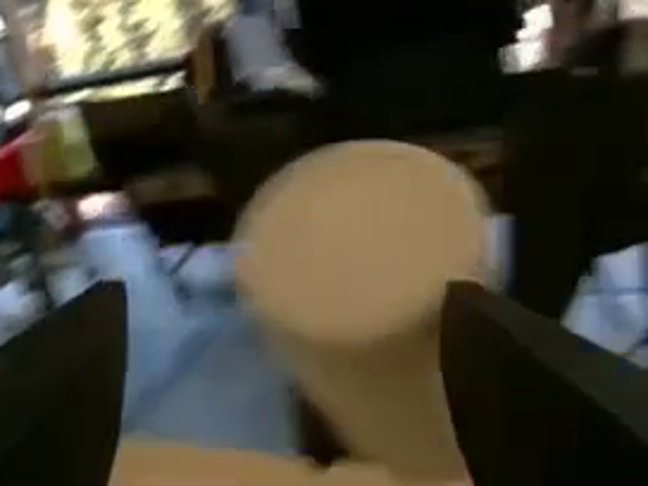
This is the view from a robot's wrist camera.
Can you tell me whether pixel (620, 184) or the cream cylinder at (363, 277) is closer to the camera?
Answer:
The cream cylinder at (363, 277).
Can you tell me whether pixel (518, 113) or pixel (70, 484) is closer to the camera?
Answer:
Pixel (70, 484).
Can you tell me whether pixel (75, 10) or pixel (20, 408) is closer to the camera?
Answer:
Pixel (20, 408).
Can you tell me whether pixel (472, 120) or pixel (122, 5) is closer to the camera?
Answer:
Pixel (472, 120).
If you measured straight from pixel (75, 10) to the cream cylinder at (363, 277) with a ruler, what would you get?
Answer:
3525 millimetres.
